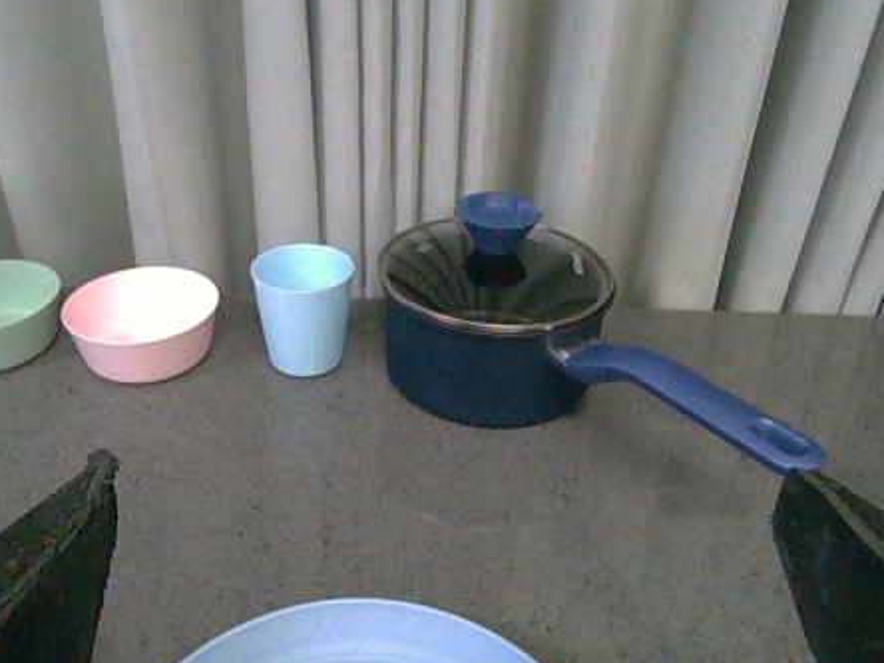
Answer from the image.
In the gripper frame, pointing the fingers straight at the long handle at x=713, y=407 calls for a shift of 0.167m right and 0.179m down.
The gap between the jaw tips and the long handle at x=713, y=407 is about 0.354m.
